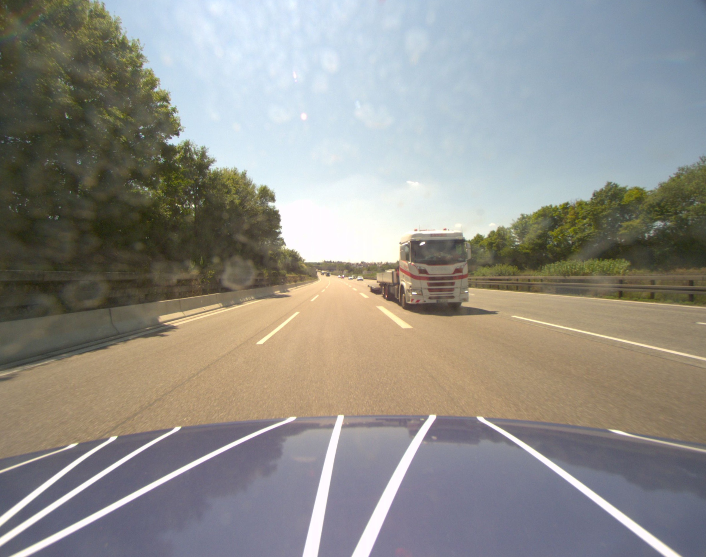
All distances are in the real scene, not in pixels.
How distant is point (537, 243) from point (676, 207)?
2092 cm

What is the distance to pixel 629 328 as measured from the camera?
781 centimetres

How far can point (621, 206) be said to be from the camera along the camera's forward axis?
39623 mm

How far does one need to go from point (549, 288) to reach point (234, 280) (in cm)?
2236

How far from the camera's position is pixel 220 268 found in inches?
722

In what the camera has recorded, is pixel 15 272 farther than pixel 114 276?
No

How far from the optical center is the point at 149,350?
6.54 metres

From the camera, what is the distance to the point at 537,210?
2138 inches

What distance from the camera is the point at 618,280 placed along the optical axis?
14.3m

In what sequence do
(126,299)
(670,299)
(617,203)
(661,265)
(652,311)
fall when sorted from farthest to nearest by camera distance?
(617,203), (661,265), (670,299), (652,311), (126,299)

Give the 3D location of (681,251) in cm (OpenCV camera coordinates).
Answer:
(3806, -312, 3357)

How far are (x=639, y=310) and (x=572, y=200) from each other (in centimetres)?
5025

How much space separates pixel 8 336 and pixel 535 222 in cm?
6833

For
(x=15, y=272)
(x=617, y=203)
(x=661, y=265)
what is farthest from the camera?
(x=617, y=203)

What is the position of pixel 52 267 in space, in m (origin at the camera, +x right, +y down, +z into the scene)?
(-9.39, -0.34, 8.03)

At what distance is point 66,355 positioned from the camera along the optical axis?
612cm

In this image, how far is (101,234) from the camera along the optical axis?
411 inches

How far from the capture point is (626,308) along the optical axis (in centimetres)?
1165

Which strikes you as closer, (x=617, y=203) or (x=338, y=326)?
(x=338, y=326)

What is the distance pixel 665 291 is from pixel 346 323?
1366cm

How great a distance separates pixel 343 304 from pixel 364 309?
3037mm

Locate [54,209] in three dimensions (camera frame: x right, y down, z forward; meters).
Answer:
(-10.47, -2.40, 9.02)

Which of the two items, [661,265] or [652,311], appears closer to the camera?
[652,311]
